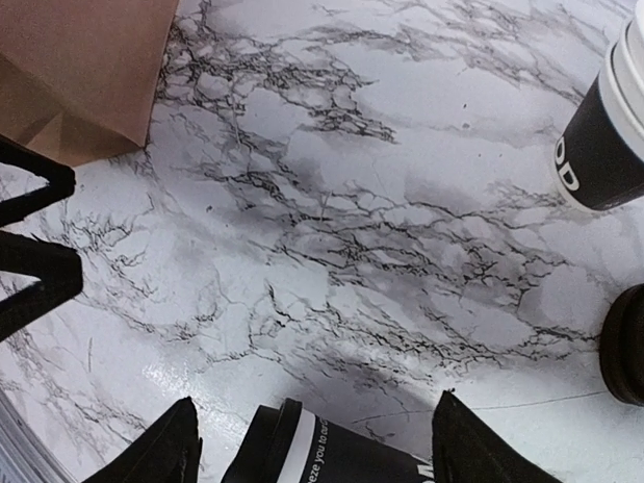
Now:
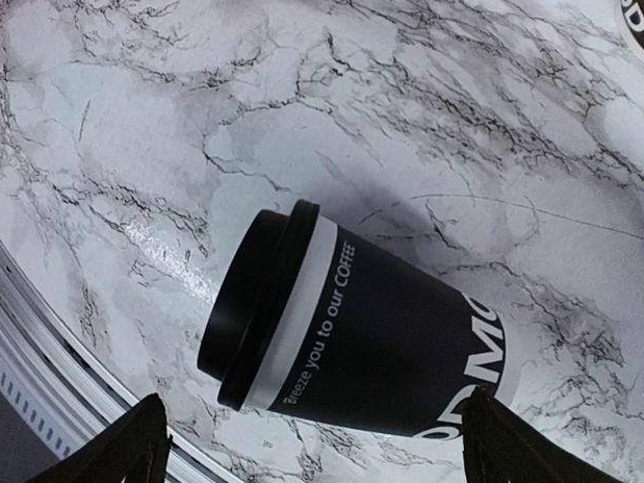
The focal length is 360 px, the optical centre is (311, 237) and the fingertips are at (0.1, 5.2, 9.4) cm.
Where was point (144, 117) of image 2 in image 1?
[136, 360]
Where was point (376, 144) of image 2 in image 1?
[319, 383]
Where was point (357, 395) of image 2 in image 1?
out of view
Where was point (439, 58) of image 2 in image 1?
[368, 294]
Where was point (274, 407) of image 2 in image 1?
out of view
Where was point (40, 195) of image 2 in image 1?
[65, 408]
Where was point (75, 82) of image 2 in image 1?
[76, 319]
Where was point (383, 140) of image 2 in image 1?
[324, 379]
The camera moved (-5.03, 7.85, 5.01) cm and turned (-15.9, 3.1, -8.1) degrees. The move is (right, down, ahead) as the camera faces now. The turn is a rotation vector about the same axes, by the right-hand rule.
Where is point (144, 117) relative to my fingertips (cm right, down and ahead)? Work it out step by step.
Same point in image 1: (136, 360)
Lens distortion: too large to triangulate
Estimated depth ≈ 19.5 cm
Right of the camera ≈ -10.2 cm
Down from the camera ≈ -7.3 cm
Offset = (right, down, depth) − fingertips = (-10.2, -7.3, 19.5) − (0.1, 5.2, 9.4) = (-10.3, -12.5, 10.1) cm
Between the fingers? no
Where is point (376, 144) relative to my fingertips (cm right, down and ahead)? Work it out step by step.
Same point in image 1: (319, 383)
Lens distortion: too large to triangulate
Estimated depth ≈ 18.3 cm
Right of the camera ≈ 3.4 cm
Down from the camera ≈ -4.9 cm
Offset = (right, down, depth) − fingertips = (3.4, -4.9, 18.3) − (0.1, 5.2, 9.4) = (3.3, -10.1, 8.9) cm
Between the fingers? no
